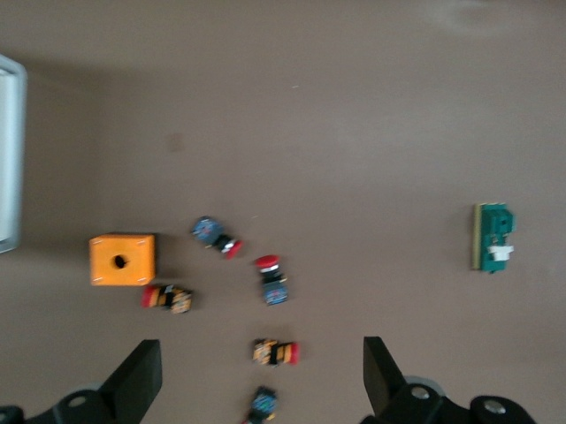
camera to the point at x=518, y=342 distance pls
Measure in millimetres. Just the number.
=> 652
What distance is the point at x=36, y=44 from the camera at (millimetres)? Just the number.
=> 521
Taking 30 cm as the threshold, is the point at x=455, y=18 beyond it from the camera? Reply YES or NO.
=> YES
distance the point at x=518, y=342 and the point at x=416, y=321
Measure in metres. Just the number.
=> 0.214
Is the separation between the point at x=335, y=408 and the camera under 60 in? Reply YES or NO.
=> YES
